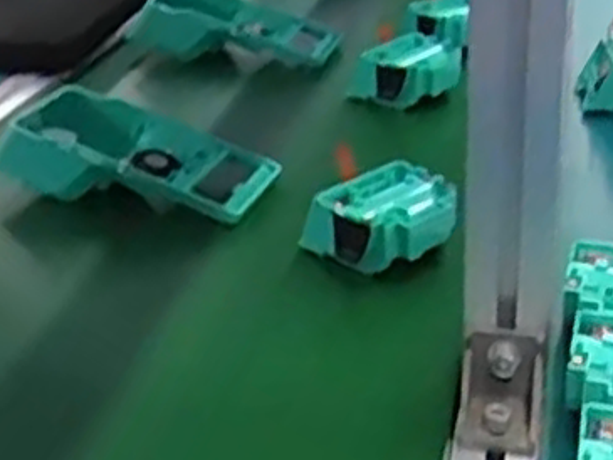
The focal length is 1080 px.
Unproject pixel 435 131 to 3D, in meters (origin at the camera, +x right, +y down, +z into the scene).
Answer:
(0.107, -0.082, 0.889)

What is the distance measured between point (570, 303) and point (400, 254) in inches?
4.92

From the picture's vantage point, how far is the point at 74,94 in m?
0.787

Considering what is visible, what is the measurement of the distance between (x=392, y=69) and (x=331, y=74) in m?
0.165

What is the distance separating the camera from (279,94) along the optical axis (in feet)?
3.356

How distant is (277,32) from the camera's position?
3.301ft

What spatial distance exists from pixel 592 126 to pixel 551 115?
335 mm

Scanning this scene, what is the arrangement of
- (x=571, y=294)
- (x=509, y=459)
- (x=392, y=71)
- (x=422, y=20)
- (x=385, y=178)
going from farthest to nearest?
1. (x=422, y=20)
2. (x=392, y=71)
3. (x=385, y=178)
4. (x=571, y=294)
5. (x=509, y=459)

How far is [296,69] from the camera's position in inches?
39.77

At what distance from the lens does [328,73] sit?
1017 mm

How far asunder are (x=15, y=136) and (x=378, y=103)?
29.4 centimetres

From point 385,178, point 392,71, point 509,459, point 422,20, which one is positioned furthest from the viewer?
point 422,20

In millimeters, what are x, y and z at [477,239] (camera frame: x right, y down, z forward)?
(82, 4, 514)

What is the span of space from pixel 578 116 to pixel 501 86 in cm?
35.5

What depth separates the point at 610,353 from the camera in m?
0.471

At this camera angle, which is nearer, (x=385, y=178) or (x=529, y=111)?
(x=529, y=111)

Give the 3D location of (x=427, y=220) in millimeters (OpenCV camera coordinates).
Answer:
(70, -5, 618)

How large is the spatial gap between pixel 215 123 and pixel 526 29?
604 millimetres

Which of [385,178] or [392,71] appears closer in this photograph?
[385,178]

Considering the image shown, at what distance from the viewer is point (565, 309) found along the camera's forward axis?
0.526m

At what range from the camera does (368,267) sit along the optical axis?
62.9cm

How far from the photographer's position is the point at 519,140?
497 millimetres
